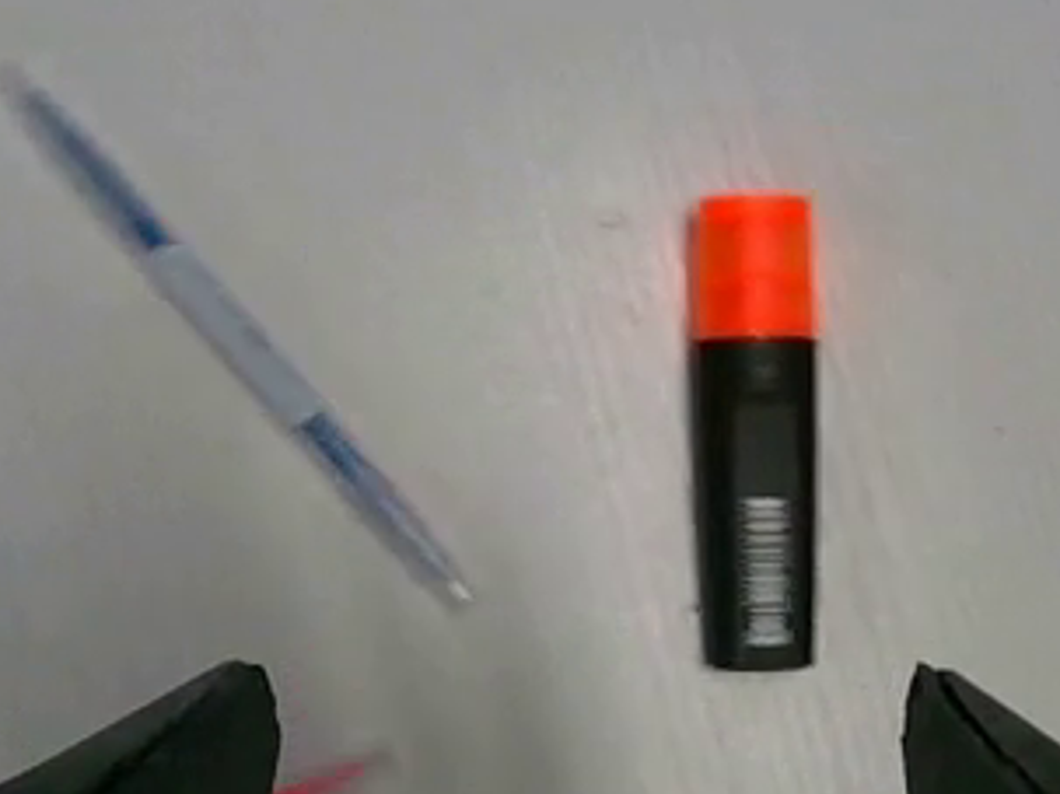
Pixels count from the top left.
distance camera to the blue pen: 302mm
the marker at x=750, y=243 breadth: 26mm
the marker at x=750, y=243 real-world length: 104mm
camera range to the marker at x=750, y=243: 298mm
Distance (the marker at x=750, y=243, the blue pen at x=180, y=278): 126mm
